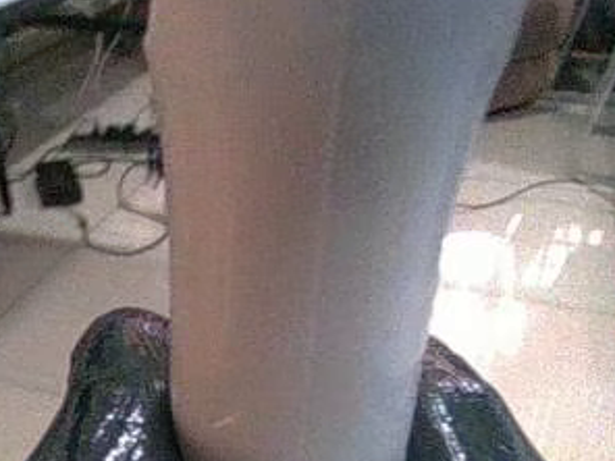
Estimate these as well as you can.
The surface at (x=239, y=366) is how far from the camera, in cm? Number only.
6.1
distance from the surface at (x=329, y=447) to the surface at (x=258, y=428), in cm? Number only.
0.6
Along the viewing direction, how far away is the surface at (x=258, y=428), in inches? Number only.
2.5
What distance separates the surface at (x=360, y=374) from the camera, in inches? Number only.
2.4
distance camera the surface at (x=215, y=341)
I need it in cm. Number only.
6.2
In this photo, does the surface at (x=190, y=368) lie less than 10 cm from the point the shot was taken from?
yes
